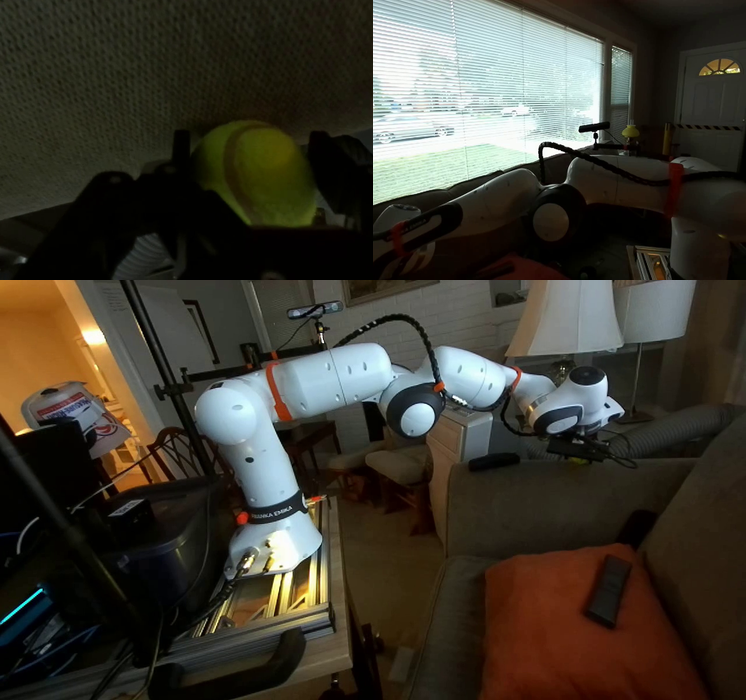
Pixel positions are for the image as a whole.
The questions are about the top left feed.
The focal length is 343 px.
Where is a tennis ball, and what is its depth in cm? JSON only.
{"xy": [262, 172], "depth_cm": 14.2}
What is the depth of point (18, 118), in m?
0.15
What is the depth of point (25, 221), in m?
0.93
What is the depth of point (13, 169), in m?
0.18
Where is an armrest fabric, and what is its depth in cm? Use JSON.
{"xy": [145, 61], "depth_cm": 13.8}
